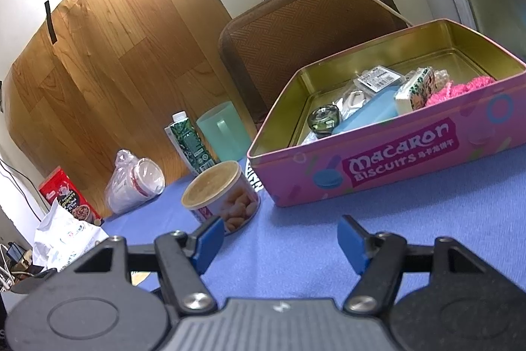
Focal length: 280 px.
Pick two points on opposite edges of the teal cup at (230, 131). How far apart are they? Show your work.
Actual span ~ 7.2 cm
Edges: (209, 142), (243, 125)
Span in the image = sqrt((243 - 209)**2 + (142 - 125)**2) = 38 px
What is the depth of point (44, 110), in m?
0.56
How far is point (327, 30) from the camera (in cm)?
49.8
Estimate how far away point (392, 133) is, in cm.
21.4
